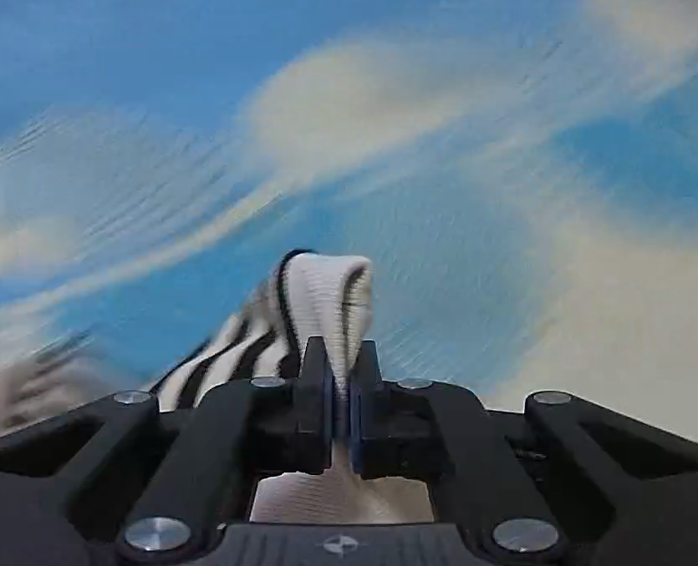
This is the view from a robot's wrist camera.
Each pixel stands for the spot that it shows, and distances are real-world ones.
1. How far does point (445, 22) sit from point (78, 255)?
My estimate is 0.335 m.
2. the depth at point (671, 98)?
Depth: 0.397 m.
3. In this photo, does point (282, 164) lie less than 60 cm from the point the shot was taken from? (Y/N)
Y.
